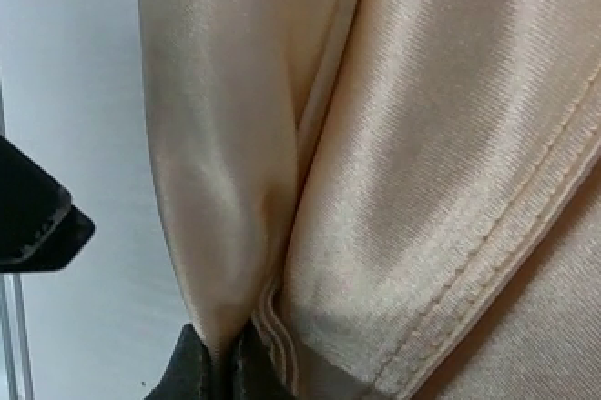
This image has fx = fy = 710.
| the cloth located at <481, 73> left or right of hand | right |
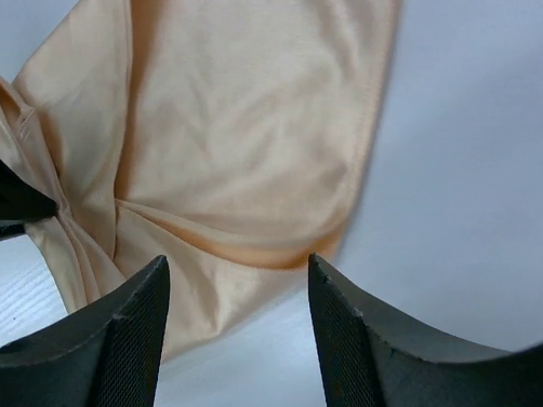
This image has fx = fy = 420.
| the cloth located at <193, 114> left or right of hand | left |
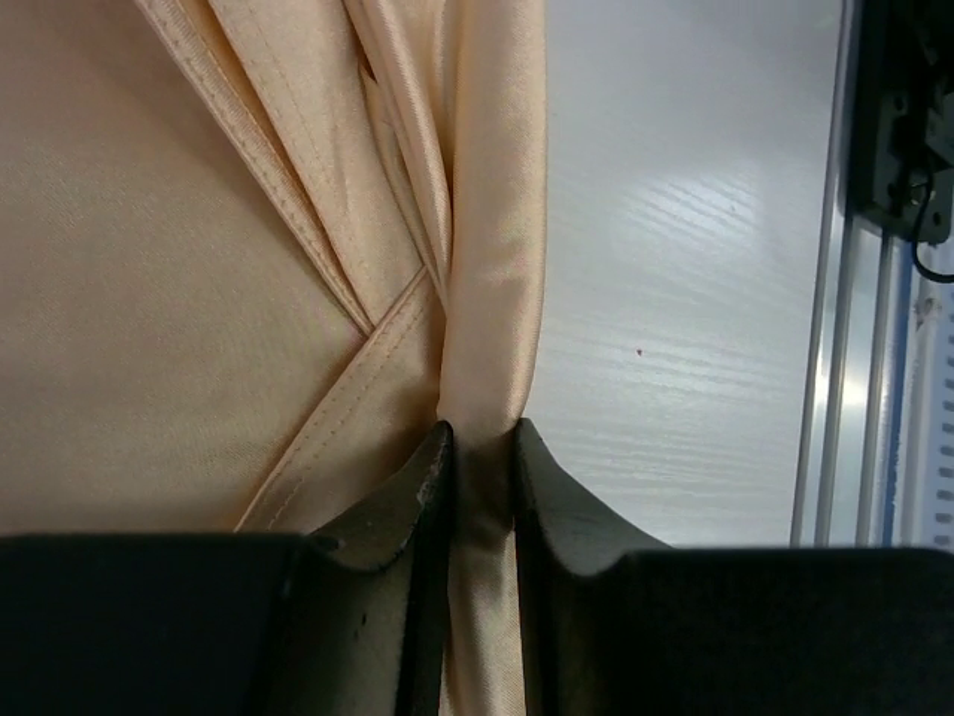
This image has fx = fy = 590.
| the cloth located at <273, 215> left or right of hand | left |
